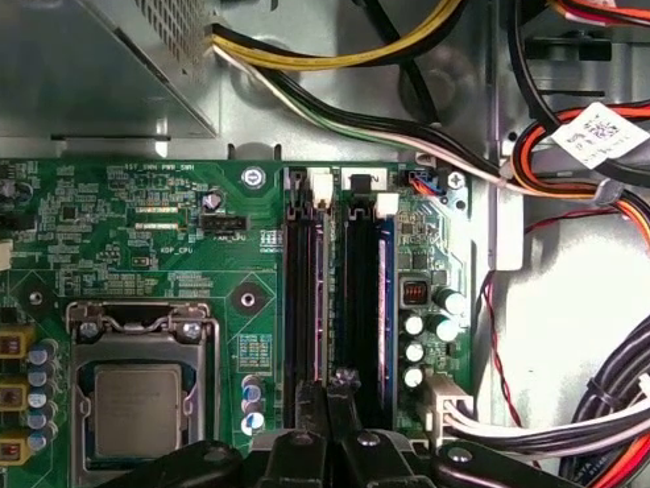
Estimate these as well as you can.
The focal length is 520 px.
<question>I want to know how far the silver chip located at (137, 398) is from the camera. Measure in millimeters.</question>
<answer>Around 180 millimeters.</answer>
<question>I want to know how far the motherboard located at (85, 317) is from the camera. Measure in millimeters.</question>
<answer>Around 182 millimeters.</answer>
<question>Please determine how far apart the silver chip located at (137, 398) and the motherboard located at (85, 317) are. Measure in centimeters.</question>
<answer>~3.4 centimeters</answer>
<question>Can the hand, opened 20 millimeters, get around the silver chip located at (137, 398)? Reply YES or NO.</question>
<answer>NO</answer>
